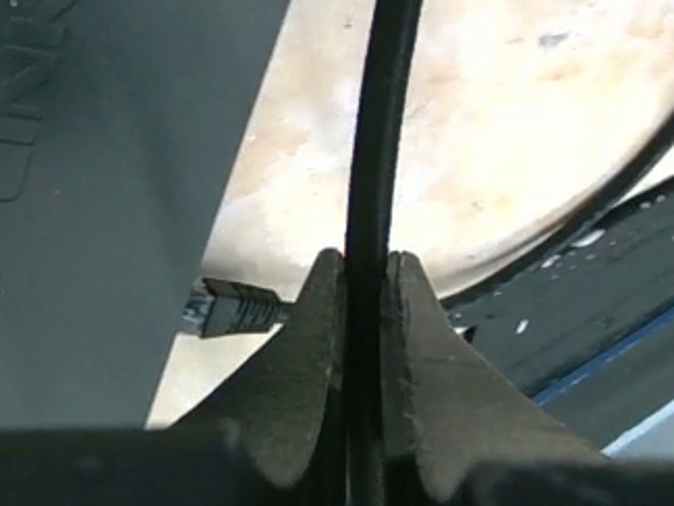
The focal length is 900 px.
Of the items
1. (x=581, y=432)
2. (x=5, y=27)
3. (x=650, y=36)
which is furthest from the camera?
(x=581, y=432)

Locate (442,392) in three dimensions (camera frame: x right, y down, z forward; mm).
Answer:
(10, 13, 89)

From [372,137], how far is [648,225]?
230 millimetres

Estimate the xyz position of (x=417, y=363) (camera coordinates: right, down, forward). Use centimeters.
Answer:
(0.9, 1.2, 9.7)

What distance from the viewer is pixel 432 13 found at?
236mm

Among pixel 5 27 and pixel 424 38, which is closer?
pixel 5 27

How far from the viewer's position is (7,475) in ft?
0.113

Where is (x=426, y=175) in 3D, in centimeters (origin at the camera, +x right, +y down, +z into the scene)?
(2.7, -2.3, 26.5)

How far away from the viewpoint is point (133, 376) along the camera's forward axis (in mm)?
215

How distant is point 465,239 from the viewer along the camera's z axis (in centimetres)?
28.9

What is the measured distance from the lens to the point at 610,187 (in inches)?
12.32

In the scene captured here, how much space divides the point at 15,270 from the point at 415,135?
0.119 m

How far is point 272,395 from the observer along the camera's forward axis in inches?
3.51

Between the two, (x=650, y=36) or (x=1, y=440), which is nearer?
(x=1, y=440)

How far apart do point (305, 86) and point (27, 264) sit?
8.2 centimetres

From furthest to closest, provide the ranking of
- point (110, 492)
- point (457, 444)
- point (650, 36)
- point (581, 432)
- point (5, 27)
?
point (581, 432), point (650, 36), point (5, 27), point (457, 444), point (110, 492)

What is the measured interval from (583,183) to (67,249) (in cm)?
18.5

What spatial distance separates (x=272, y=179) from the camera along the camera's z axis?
238 millimetres

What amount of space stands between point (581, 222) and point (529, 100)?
0.059 meters

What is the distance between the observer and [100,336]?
20.4 cm

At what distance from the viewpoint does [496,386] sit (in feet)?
0.299

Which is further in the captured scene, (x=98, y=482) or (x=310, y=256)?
(x=310, y=256)

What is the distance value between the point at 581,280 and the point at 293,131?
14.7cm
